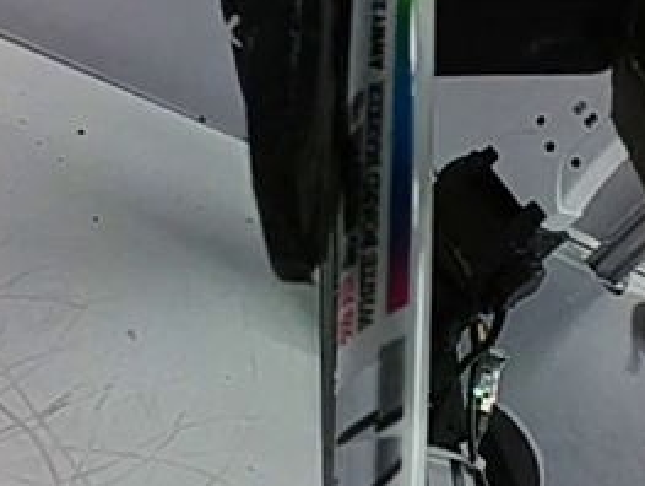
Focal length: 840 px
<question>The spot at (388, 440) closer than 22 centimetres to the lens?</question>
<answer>Yes</answer>
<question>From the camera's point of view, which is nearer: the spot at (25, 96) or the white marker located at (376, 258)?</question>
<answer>white marker located at (376, 258)</answer>
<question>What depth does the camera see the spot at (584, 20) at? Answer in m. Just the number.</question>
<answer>0.140</answer>
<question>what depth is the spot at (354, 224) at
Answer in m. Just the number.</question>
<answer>0.092</answer>
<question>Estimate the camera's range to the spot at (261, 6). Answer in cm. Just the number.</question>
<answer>8.6</answer>
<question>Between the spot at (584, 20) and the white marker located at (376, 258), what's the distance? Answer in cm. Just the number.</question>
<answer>7.6</answer>
